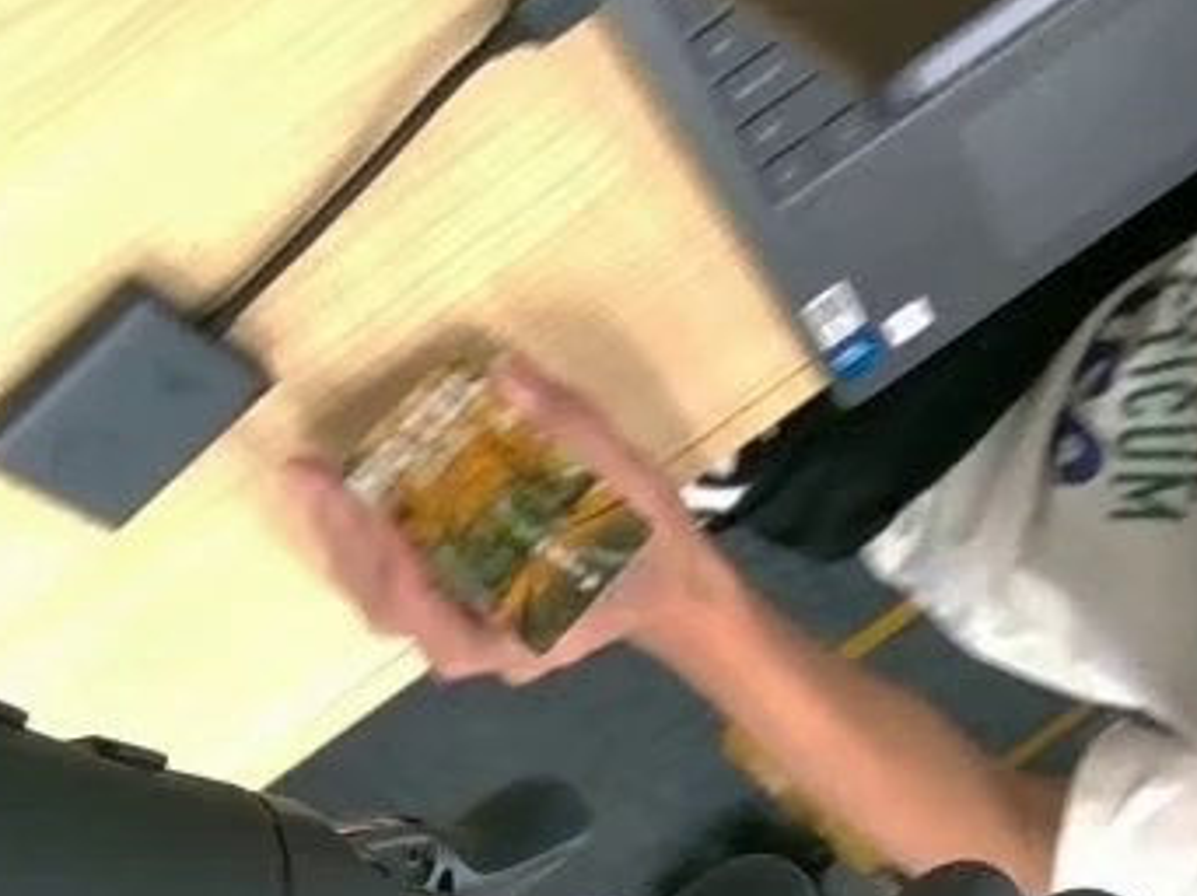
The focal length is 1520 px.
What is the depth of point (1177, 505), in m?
0.79
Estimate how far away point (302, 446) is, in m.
0.49
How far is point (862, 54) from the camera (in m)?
0.18
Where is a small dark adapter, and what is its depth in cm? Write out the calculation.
Position in the image: (138, 386)
Opposite edges: (36, 486), (200, 333)
Size in pixels = √((200 − 36)² + (486 − 333)²) = 224 px
Real size ≈ 6.6 cm
Depth = focal length × real size ÷ size in pixels = 1520 × 6.6 ÷ 224 = 44.8 cm
